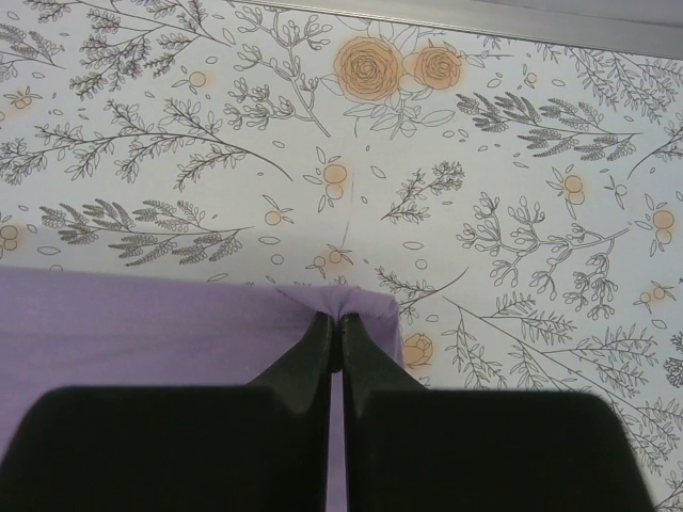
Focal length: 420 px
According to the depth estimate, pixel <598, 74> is twenty-five centimetres from the camera.
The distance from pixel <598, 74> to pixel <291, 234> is twenty-one centimetres.
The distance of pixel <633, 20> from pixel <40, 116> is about thirty-five centimetres.
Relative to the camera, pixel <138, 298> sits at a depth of eighteen centimetres.
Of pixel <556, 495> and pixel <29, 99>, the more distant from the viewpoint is pixel <29, 99>.
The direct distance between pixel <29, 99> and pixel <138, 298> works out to fourteen centimetres.
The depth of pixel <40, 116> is twenty-three centimetres.
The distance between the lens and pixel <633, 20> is twenty-six centimetres.
